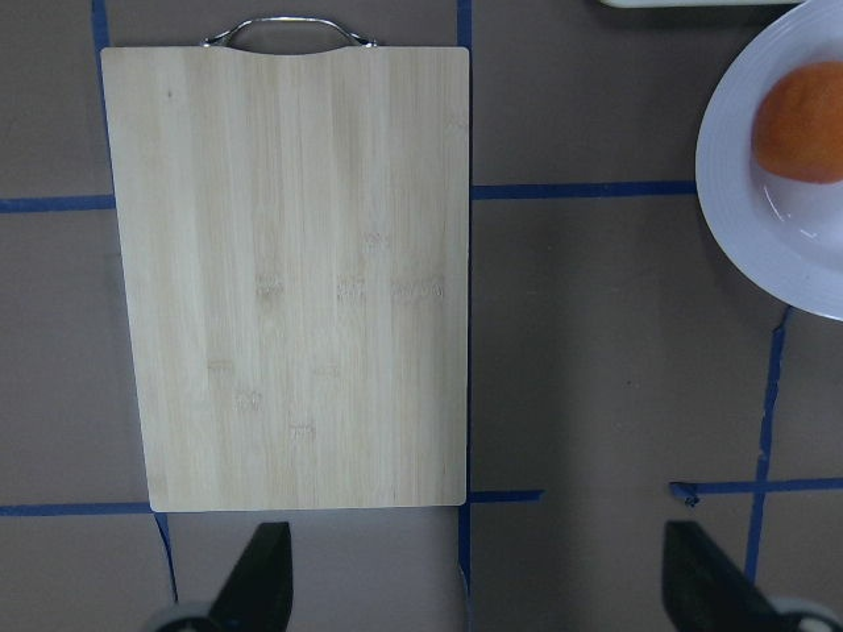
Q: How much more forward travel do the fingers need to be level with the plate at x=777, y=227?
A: roughly 29 centimeters
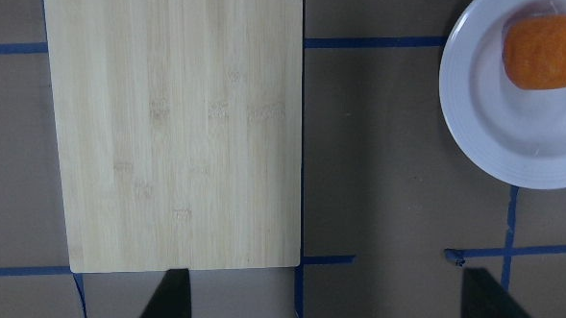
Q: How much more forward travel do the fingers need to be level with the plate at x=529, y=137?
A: roughly 32 centimeters
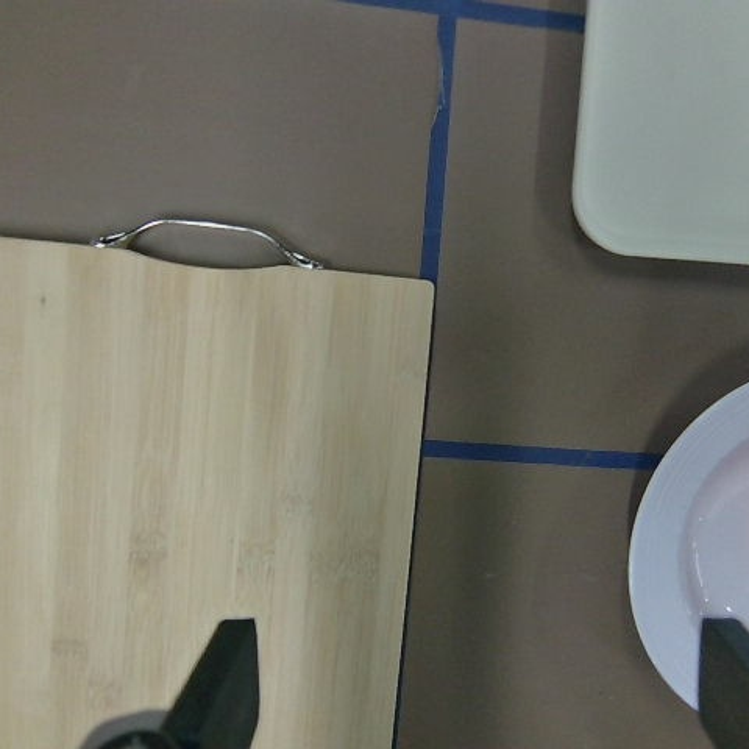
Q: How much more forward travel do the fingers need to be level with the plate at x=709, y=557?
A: roughly 26 centimeters
